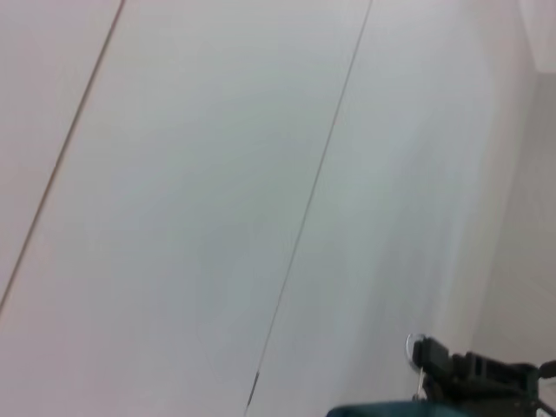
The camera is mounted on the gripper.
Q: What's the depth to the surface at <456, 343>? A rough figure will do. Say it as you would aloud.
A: four feet
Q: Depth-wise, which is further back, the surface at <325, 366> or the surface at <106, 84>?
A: the surface at <325, 366>
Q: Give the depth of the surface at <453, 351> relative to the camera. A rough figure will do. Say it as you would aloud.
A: four feet
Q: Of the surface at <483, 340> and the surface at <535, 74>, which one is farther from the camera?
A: the surface at <535, 74>
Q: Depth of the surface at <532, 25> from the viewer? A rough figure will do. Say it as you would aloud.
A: five feet
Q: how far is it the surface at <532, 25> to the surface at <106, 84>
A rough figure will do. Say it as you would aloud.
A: five feet
